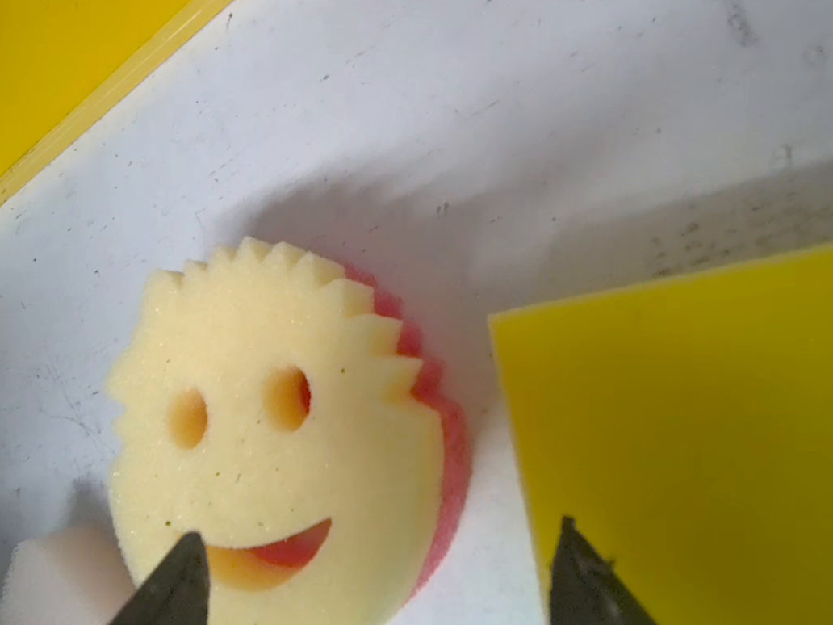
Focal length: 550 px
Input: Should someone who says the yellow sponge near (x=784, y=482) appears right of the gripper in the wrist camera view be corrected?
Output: no
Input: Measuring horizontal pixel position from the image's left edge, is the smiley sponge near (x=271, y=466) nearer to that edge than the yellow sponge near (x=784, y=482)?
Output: yes
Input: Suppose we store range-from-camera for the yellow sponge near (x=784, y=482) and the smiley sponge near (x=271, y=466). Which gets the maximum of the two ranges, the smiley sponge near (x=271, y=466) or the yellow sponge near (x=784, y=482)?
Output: the smiley sponge
